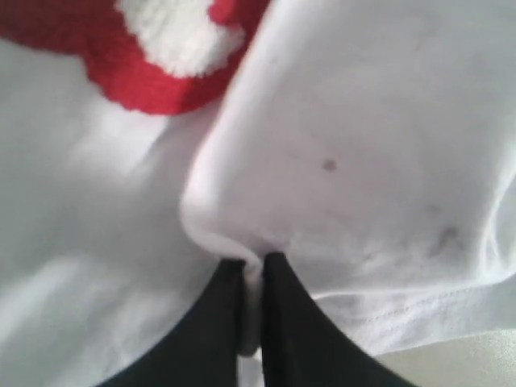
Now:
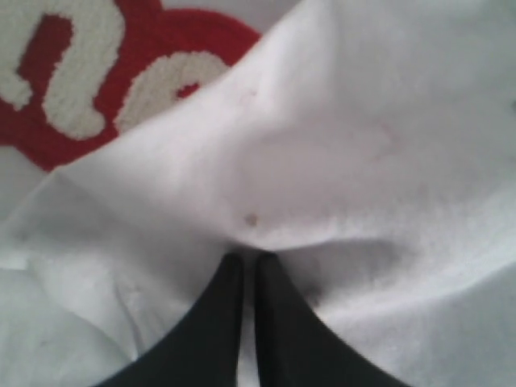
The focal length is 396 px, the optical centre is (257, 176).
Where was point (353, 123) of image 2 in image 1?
out of view
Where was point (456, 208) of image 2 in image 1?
out of view
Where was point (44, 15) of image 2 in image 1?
out of view
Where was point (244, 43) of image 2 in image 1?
out of view
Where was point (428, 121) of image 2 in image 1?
out of view
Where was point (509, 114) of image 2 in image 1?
out of view
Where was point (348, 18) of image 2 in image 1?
out of view
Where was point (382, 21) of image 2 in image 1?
out of view
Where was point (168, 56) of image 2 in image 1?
out of view
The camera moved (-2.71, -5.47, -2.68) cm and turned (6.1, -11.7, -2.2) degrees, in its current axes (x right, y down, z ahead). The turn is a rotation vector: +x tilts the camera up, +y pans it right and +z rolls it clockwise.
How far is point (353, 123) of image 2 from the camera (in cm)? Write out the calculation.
Same point in image 1: out of view, so can't triangulate
Depth ≈ 11.5 cm
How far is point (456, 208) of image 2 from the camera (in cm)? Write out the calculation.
Same point in image 1: out of view, so can't triangulate
Depth ≈ 10.6 cm
